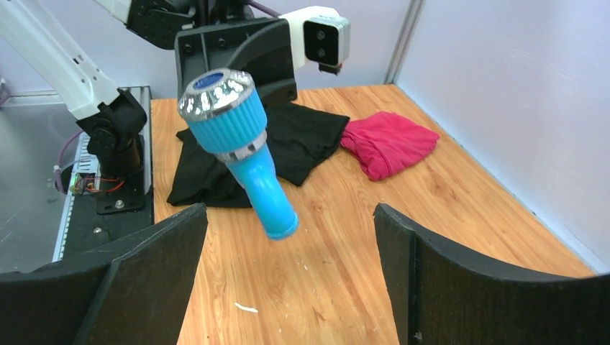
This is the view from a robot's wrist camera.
Measured from the camera, the closer of pixel (311, 216) and pixel (383, 29) is pixel (311, 216).
Along the camera's viewing axis, pixel (588, 238) is 56.3 centimetres out.
In camera coordinates, pixel (309, 116) has a depth of 71.7 centimetres.
The range from the camera to pixel (181, 221) is 11.9 centimetres.
Measured point to point, pixel (311, 216) and pixel (383, 29) are 64.2 centimetres apart.
Pixel (224, 230) appears at a camera distance of 50.4 centimetres.
The distance separating pixel (303, 111) and pixel (181, 221) is roughly 63.3 centimetres.
Pixel (303, 111) sits 72.9 centimetres from the camera.
